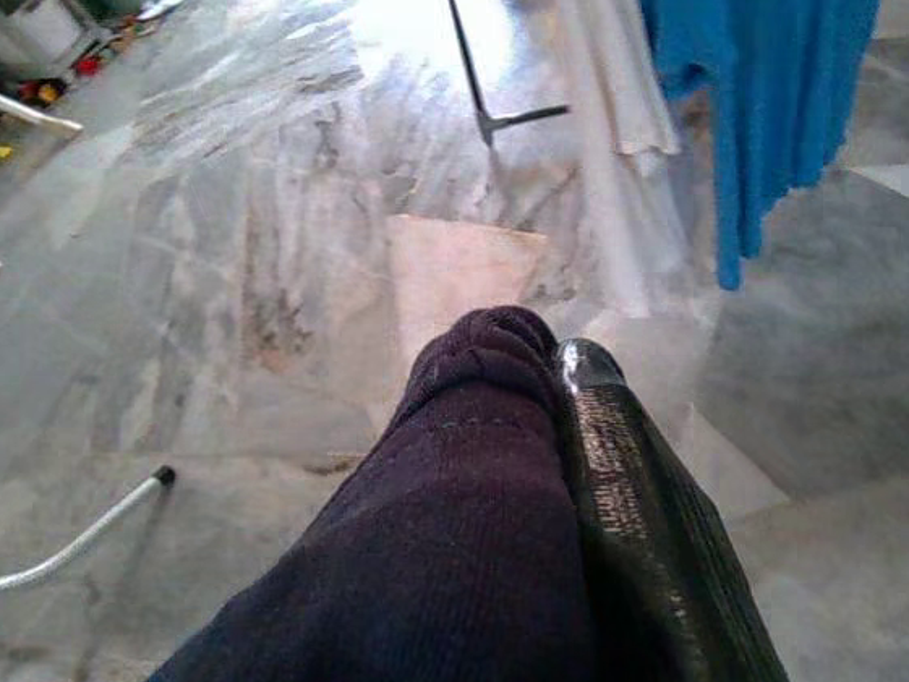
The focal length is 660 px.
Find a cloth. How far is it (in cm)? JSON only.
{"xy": [632, 132], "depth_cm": 56.8}
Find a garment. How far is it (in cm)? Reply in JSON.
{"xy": [807, 25], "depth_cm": 60.2}
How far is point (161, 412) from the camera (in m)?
1.18
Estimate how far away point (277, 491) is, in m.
1.01
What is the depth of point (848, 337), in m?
0.88
